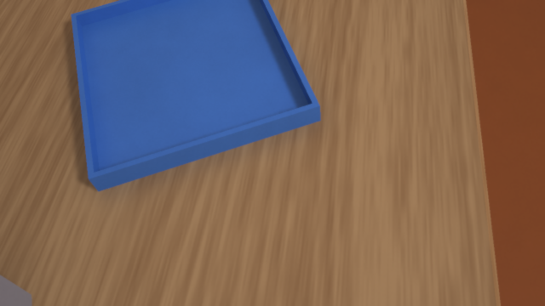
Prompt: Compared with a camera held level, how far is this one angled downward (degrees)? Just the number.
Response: 55

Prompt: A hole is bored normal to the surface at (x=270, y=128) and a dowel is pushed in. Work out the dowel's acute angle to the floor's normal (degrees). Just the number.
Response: 90

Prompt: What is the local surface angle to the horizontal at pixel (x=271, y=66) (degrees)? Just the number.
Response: 0

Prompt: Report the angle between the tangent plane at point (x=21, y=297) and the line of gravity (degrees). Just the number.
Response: 0

